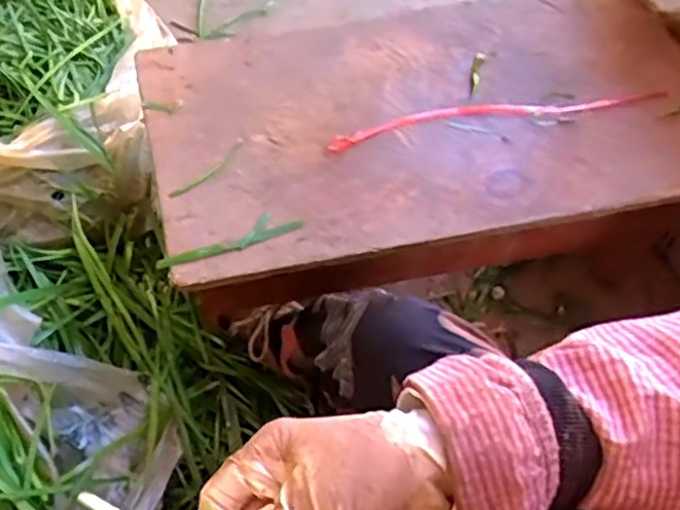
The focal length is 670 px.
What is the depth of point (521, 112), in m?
0.688
